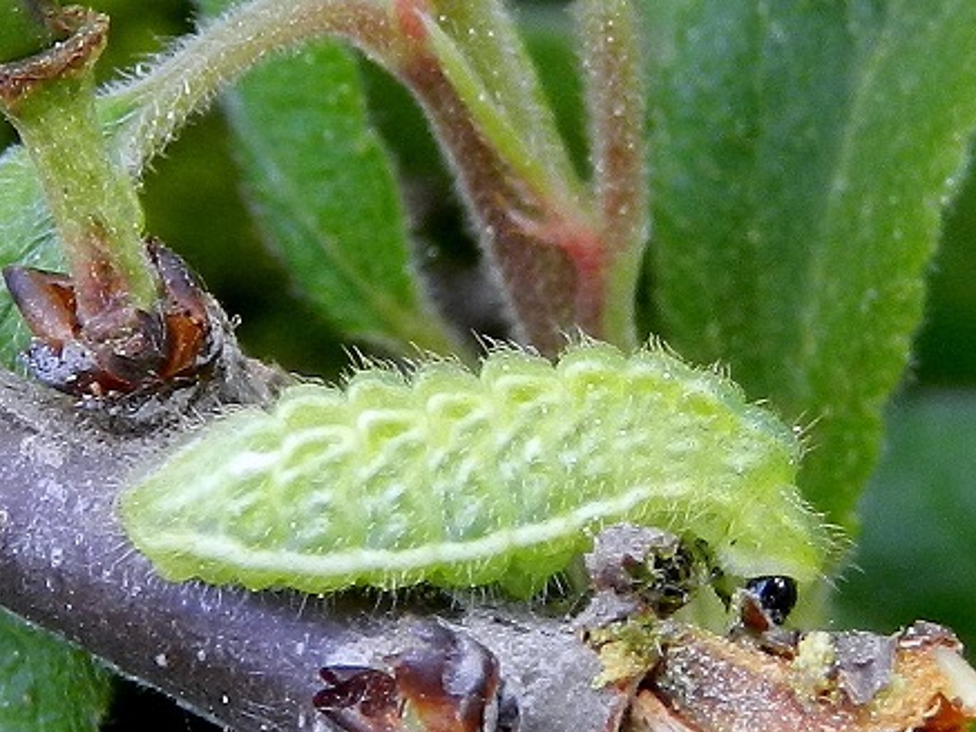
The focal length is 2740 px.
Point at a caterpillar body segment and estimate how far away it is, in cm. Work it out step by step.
Position in the image: (474, 478)
Edge pixels: (119, 505), (796, 458)
Apparent size = sqrt((796 - 119)^2 + (505 - 458)^2) = 679 px
True size ≈ 1.3 cm
Depth = focal length * true size / apparent size = 2740 * 1.3 / 679 = 5.2 cm
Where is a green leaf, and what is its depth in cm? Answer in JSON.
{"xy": [331, 197], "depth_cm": 7.0}
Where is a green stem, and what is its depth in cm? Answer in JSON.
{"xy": [77, 164], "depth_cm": 4.9}
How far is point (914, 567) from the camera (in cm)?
8.0
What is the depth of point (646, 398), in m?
0.055
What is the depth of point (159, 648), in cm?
4.9
